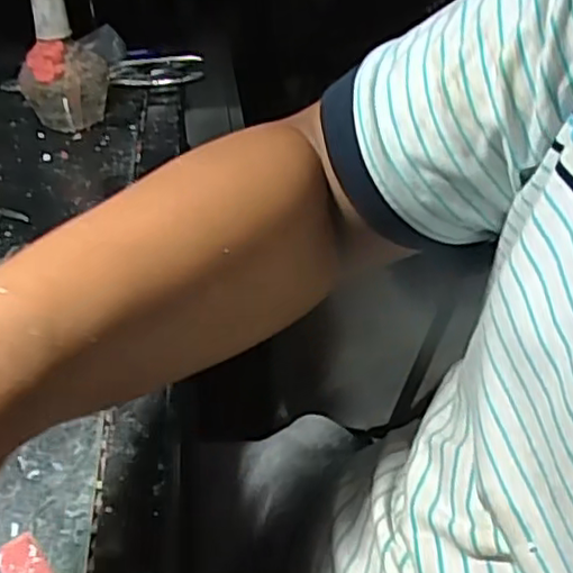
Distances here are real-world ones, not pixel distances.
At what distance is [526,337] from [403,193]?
89 millimetres

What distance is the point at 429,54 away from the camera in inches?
12.42

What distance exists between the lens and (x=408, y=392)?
1309 millimetres

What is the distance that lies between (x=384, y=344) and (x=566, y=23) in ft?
3.722

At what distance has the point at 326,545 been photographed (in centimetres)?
36.7

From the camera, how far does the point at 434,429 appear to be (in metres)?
0.365

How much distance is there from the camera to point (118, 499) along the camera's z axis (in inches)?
13.47

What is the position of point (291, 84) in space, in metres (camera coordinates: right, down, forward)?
(0.012, -0.474, 1.695)

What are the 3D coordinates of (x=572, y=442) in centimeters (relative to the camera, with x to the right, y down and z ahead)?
(9.0, 4.9, 23.7)

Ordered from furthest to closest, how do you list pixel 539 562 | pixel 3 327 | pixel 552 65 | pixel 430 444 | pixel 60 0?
pixel 60 0 > pixel 430 444 > pixel 552 65 > pixel 539 562 > pixel 3 327

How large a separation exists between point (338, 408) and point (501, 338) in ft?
3.767

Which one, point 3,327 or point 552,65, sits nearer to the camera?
point 3,327

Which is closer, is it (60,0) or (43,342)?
(43,342)

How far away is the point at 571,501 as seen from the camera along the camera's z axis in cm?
24.0

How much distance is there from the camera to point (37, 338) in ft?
0.711

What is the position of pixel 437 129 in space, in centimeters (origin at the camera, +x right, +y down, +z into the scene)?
(6.3, -6.6, 30.5)

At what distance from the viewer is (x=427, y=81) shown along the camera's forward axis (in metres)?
0.311

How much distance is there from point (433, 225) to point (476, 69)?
7.2cm

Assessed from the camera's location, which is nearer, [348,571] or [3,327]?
[3,327]

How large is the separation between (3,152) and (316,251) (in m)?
0.366

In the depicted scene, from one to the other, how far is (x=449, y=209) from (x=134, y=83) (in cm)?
45.7

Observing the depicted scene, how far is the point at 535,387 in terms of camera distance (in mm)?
261

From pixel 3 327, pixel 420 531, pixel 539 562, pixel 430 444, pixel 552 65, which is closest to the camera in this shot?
pixel 3 327
